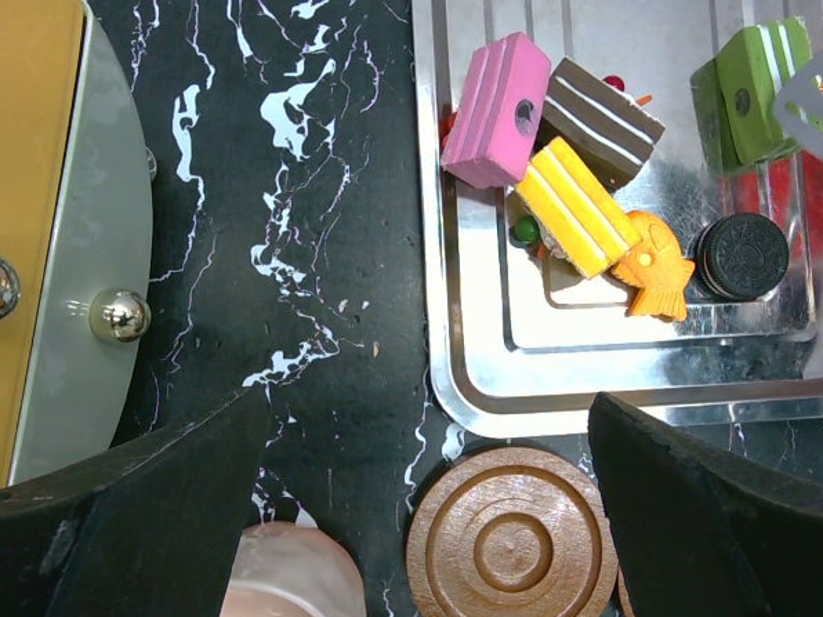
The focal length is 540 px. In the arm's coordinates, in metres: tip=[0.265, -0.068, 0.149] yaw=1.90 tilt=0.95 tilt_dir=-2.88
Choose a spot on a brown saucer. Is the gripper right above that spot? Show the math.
Brown saucer: pixel (511, 552)
Where the gripper would land: (409, 390)
Gap right in the picture ≈ 0.052 m
Gap up in the picture ≈ -0.083 m
Picture right, in the arm's axes = (cos(yaw), sin(yaw)) = (cos(1.90), sin(1.90)) = (-0.323, 0.946)
Picture up, in the arm's axes = (-sin(yaw), cos(yaw)) = (-0.946, -0.323)
Move = gap right × picture right + gap up × picture up = 0.052 × (-0.323, 0.946) + (-0.083) × (-0.946, -0.323) = (0.062, 0.076) m
Target = tip + move = (0.265, -0.068) + (0.062, 0.076) = (0.327, 0.008) m
Length of the move = √(0.062² + 0.076²) = 0.098 m
Lined up (within 0.02 m)? 0.098 ≥ 0.02, so no
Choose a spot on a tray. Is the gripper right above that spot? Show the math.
Tray: pixel (529, 338)
Where the gripper would land: (409, 390)
Gap right in the picture ≈ 0.064 m
Gap up in the picture ≈ 0.027 m
Picture right, in the arm's axes = (cos(yaw), sin(yaw)) = (cos(1.90), sin(1.90)) = (-0.323, 0.946)
Picture up, in the arm's axes = (-sin(yaw), cos(yaw)) = (-0.946, -0.323)
Move = gap right × picture right + gap up × picture up = 0.064 × (-0.323, 0.946) + 0.027 × (-0.946, -0.323) = (-0.046, 0.052) m
Target = tip + move = (0.265, -0.068) + (-0.046, 0.052) = (0.219, -0.016) m
Length of the move = √((-0.046)² + 0.052²) = 0.069 m
Lined up (within 0.02 m)? 0.069 ≥ 0.02, so no
